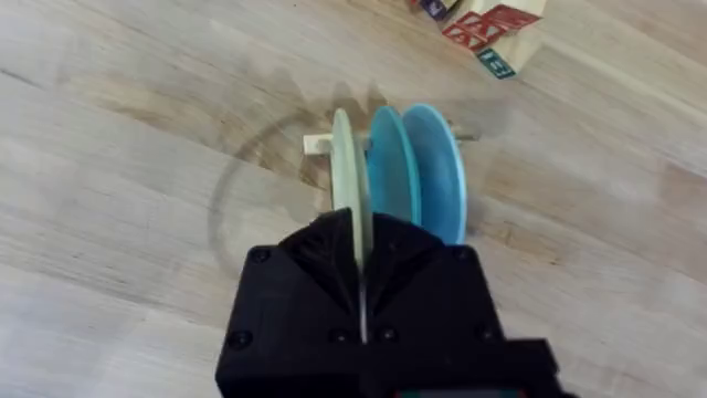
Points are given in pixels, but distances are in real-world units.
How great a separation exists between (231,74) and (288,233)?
0.132m

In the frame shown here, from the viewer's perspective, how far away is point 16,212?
0.982ft

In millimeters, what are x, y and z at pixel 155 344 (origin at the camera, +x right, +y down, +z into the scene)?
(-165, 123, 327)

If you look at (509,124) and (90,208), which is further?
(509,124)

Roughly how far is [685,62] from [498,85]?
0.179 m

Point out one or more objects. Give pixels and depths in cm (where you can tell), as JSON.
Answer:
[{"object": "pale cream-yellow plate", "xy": [345, 166]}, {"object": "light blue plate", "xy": [439, 166], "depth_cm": 23.5}, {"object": "teal-blue plate", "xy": [389, 166], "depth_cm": 24.4}]

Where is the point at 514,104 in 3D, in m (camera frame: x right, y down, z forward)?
(0.133, -0.076, 0.345)

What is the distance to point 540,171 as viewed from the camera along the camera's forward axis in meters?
0.356

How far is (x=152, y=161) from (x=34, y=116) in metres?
0.086

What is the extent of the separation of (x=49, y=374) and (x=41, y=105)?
208 mm

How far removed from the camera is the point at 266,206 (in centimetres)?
32.6

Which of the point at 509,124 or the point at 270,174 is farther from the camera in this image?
the point at 509,124

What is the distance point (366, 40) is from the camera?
0.320 meters

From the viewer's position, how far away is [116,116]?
0.301m

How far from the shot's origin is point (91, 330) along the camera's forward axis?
1.044 ft

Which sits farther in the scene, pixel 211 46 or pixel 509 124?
pixel 509 124

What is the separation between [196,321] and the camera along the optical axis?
32.9cm

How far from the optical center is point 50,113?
0.965 ft
